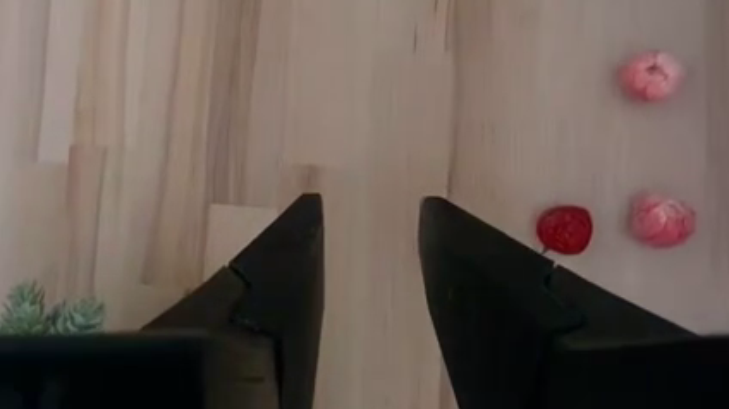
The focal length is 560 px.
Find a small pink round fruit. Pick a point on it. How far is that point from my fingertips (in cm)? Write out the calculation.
Where the fingertips would meet: at (371, 226), depth ≈ 11.0 cm
Small pink round fruit: at (662, 217), depth ≈ 25.8 cm
Forward = object depth − fingertip depth = 25.8 − 11.0 = 14.8 cm
Right of the fingertips ≈ 15.0 cm
Down from the fingertips ≈ 2.3 cm
Distance = √(forward² + right² + down²) = √(14.8² + 15.0² + 2.3²) = 21.2 cm
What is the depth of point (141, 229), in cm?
33.2
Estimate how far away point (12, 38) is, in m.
0.364
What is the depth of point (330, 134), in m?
0.314
